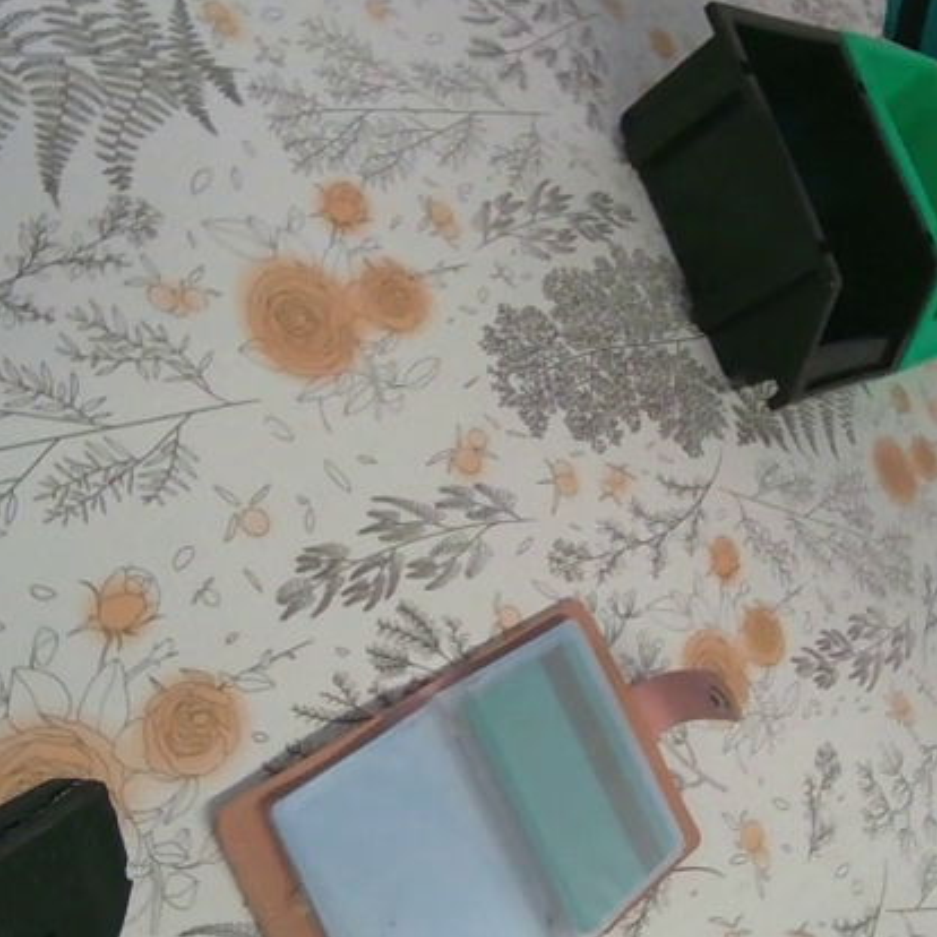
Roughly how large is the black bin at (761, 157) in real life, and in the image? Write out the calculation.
Physical size ≈ 18.2 cm
Opposite edges: (706, 44), (859, 379)
Size in the image = √((859 - 706)² + (379 - 44)²) = 368 px
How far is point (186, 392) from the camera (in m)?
0.305
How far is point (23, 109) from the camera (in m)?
0.301
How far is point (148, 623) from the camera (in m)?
0.275
